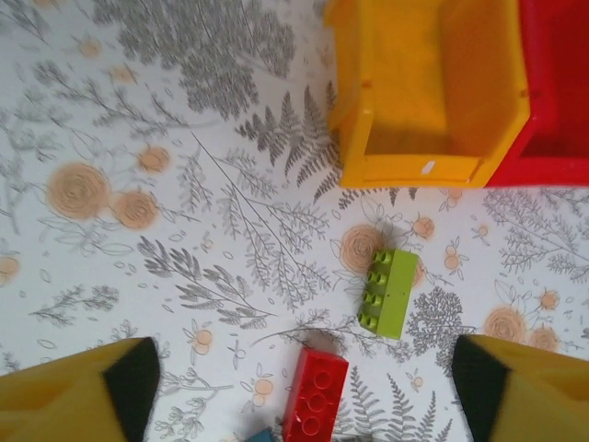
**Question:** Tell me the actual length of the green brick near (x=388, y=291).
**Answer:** 6.2 centimetres

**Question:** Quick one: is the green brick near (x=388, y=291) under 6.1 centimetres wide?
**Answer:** yes

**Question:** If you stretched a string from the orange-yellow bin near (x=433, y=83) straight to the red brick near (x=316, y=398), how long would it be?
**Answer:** 27.6 centimetres

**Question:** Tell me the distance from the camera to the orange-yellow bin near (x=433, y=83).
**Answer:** 31.5 centimetres

